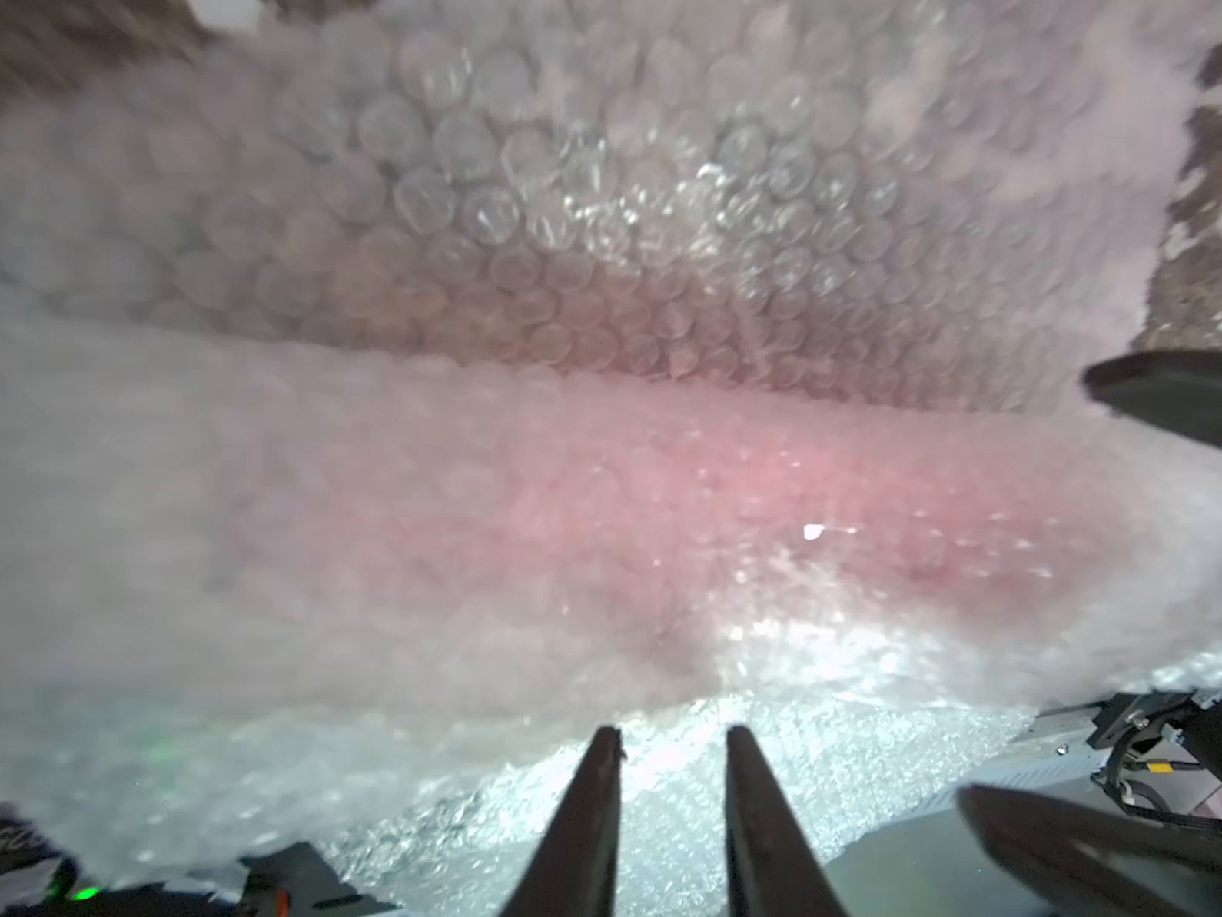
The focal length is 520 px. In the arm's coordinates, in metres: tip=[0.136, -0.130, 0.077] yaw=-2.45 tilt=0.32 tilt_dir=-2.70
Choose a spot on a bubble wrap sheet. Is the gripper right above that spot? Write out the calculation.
Bubble wrap sheet: at (897, 194)
Spot straight below the gripper: (602, 528)
Gap right in the image ≈ 0.079 m
Gap up in the image ≈ 0.078 m
Image right, in the arm's axes = (cos(yaw), sin(yaw)) = (cos(-2.45), sin(-2.45)) = (-0.770, -0.638)
Image up, in the arm's axes = (-sin(yaw), cos(yaw)) = (0.638, -0.770)
Move = gap right · image right + gap up · image up = 0.079 · (-0.770, -0.638) + 0.078 · (0.638, -0.770) = (-0.011, -0.110) m
Target = tip + move = (0.136, -0.130) + (-0.011, -0.110) = (0.125, -0.240) m
Distance to move = √((-0.011)² + (-0.110)²) = 0.111 m
Lined up (within 0.02 m)? 0.111 ≥ 0.02, so no
